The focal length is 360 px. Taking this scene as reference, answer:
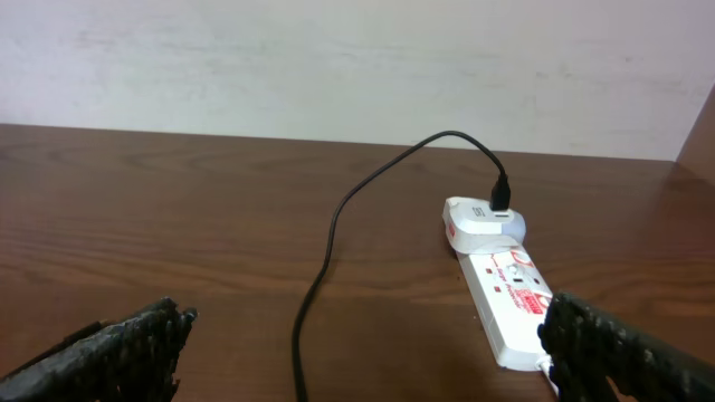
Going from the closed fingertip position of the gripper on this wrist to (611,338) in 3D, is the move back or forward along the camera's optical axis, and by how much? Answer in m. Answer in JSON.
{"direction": "back", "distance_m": 0.024}

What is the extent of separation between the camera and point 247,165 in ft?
1.751

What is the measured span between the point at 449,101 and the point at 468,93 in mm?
31

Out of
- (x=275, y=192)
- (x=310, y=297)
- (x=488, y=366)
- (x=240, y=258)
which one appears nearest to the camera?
(x=488, y=366)

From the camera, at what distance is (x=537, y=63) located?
54.9 centimetres

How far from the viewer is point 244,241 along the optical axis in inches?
15.23

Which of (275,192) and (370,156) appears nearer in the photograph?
(275,192)

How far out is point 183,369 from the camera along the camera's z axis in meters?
0.260

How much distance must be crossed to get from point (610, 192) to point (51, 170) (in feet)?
2.582

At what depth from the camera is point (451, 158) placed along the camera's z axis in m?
0.590

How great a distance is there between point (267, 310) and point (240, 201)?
18.4cm

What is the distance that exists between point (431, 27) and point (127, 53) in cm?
46.0

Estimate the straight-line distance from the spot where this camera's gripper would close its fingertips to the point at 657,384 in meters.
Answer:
0.062

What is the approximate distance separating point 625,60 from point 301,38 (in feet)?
1.611

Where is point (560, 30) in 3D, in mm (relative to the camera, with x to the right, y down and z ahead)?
(301, -246, 524)

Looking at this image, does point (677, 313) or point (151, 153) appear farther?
point (151, 153)

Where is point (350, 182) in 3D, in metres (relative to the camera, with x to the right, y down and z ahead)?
(-0.005, -0.023, 0.506)

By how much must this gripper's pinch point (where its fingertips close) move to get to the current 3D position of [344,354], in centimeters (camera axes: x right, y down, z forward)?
(-0.7, 8.4, 18.3)

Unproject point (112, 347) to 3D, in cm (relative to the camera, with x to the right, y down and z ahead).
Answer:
(-4.7, 2.9, 7.0)

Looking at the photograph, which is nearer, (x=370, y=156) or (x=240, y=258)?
(x=240, y=258)

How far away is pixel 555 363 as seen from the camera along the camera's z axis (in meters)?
0.089

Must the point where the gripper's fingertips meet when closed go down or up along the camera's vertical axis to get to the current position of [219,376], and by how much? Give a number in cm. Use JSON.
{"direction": "down", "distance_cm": 9.2}

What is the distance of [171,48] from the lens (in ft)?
1.785

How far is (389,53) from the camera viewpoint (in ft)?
1.785

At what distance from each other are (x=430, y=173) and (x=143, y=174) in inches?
16.04

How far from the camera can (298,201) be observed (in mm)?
459

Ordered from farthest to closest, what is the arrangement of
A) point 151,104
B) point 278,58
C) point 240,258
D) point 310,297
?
point 151,104
point 278,58
point 240,258
point 310,297
